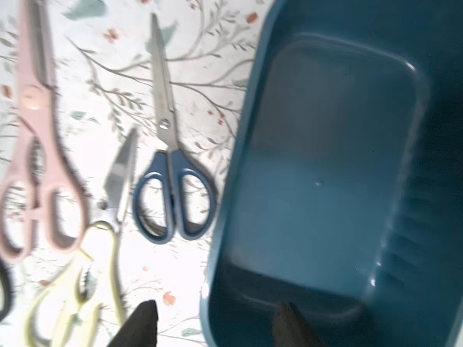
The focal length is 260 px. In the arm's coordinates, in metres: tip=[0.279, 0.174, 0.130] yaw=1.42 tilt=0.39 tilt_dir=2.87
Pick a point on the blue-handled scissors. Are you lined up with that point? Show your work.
Blue-handled scissors: pixel (172, 167)
Where the gripper would land: (216, 250)
Error right in the image ≈ -0.033 m
Error up in the image ≈ 0.042 m
Image right, in the arm's axes = (cos(yaw), sin(yaw)) = (cos(1.42), sin(1.42)) = (0.150, 0.989)
Image up, in the arm's axes = (-sin(yaw), cos(yaw)) = (-0.989, 0.150)
Move = error right × image right + error up × image up = -0.033 × (0.150, 0.989) + 0.042 × (-0.989, 0.150) = (-0.046, -0.026) m
Target = tip + move = (0.279, 0.174) + (-0.046, -0.026) = (0.233, 0.148) m
Distance to move = √((-0.046)² + (-0.026)²) = 0.053 m
Lined up (within 0.02 m)? 0.053 ≥ 0.02, so no
